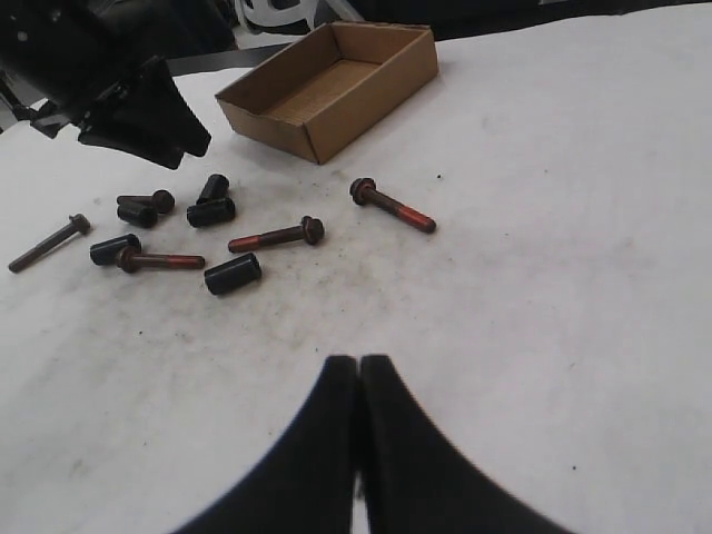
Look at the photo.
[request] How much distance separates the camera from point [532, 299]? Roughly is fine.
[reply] 29 centimeters
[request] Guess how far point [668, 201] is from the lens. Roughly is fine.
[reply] 31 centimeters
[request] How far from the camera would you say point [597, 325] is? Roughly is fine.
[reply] 27 centimeters
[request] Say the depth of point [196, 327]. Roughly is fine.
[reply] 35 centimeters
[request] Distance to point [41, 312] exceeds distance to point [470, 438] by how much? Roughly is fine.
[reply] 16 centimeters
